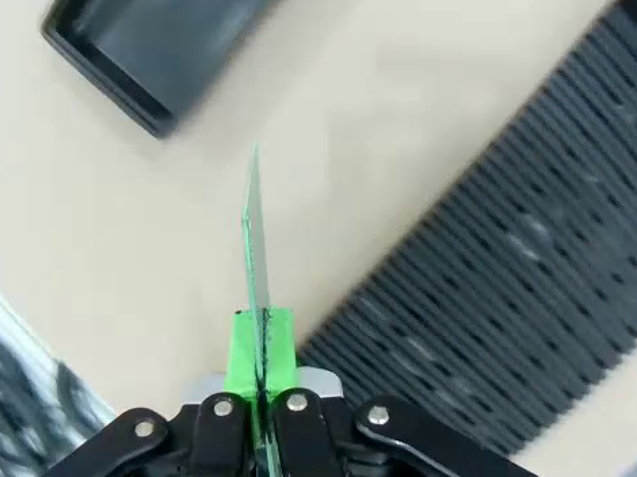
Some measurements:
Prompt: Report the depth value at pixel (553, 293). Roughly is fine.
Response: 12 in.

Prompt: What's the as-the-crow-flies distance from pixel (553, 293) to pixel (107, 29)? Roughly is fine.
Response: 14 in.

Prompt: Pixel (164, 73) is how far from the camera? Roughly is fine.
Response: 12 in.

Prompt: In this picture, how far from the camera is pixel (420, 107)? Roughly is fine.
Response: 12 in.

